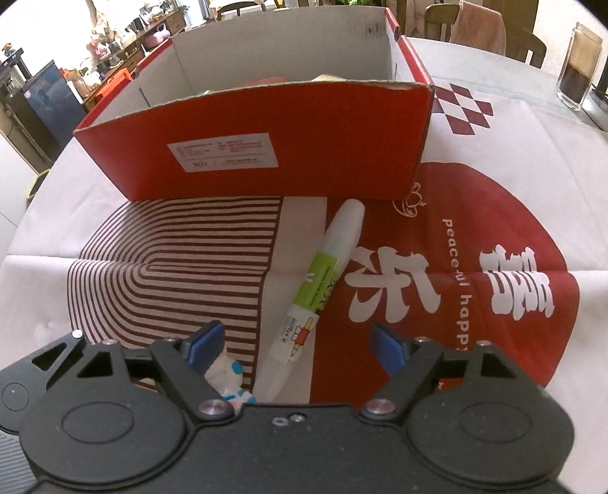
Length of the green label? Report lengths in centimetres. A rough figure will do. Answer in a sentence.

The overall length of the green label works out to 3 cm.

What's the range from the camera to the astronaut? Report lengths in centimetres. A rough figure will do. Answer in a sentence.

Relative to the camera, the astronaut sits at a depth of 16 cm.

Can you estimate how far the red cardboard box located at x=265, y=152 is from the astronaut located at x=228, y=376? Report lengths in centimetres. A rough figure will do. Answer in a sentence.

The distance separating the astronaut and the red cardboard box is roughly 15 cm.

